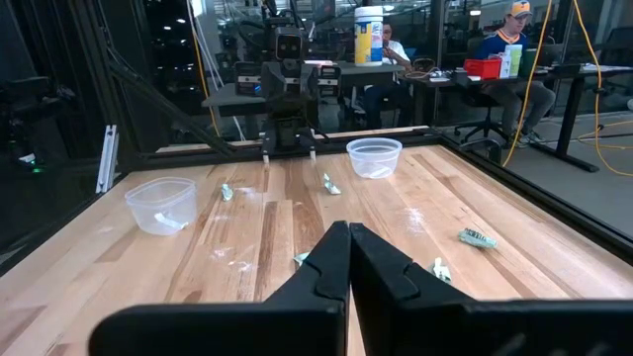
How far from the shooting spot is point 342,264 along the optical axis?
0.240 feet

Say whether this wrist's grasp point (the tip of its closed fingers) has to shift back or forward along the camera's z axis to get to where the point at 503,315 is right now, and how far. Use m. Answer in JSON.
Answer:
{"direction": "back", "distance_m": 0.074}

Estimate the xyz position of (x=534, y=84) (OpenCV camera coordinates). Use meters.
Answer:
(1.761, -0.783, 2.637)

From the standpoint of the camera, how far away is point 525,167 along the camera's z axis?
109.14 inches

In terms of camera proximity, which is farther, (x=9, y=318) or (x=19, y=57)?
(x=19, y=57)

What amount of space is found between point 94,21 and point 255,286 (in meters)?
0.60

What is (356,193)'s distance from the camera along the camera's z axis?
21.92 inches

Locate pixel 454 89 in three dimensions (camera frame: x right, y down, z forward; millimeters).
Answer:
(1102, -747, 2668)

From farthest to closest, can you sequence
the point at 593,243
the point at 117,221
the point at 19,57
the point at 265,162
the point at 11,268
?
the point at 19,57 > the point at 265,162 > the point at 117,221 > the point at 11,268 > the point at 593,243

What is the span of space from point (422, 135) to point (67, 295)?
2.429ft

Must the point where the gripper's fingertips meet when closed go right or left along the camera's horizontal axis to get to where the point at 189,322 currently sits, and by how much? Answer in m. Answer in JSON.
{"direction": "left", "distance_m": 0.025}

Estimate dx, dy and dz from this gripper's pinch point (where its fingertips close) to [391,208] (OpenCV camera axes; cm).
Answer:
(9.6, 2.8, 39.1)

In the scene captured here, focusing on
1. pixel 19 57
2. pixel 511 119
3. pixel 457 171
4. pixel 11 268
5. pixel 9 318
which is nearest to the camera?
pixel 9 318

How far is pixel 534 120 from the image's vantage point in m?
2.87

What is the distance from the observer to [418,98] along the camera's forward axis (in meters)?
2.65

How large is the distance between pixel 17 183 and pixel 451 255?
2.969ft

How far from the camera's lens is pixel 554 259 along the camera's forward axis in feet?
1.18

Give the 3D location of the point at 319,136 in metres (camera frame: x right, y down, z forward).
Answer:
(-0.007, -0.107, 0.822)

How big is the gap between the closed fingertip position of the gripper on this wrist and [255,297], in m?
0.27

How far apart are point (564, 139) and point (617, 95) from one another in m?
1.58

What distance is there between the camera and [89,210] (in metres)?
0.56

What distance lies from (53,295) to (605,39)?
4.77m

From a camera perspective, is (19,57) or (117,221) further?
(19,57)

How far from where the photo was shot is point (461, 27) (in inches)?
124.82

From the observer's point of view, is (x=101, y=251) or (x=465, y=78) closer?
(x=101, y=251)

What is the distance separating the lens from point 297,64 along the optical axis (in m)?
0.55
